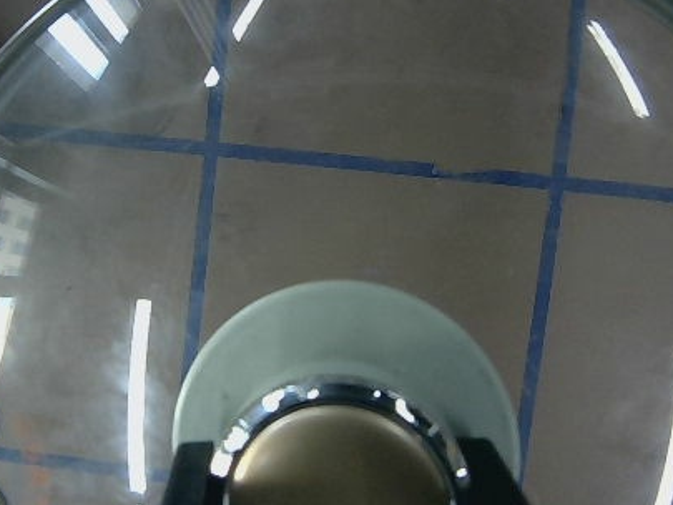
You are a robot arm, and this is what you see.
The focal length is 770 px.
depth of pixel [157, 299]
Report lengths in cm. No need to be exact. 42 cm
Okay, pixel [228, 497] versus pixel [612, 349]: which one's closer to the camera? pixel [228, 497]
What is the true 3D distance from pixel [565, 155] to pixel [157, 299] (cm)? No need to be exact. 29 cm
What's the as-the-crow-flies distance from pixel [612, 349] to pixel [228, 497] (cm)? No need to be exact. 46 cm
